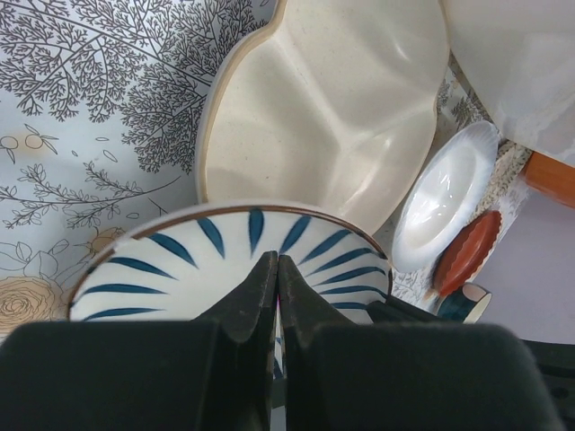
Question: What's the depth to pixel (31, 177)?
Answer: 16.3 centimetres.

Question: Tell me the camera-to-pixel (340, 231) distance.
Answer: 18.9 centimetres.

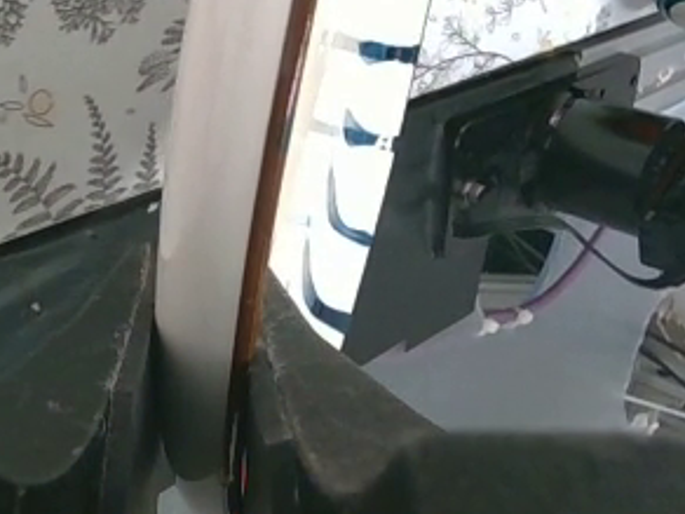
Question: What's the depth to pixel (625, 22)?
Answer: 54.3 centimetres.

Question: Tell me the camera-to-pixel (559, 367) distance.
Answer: 64.6 centimetres.

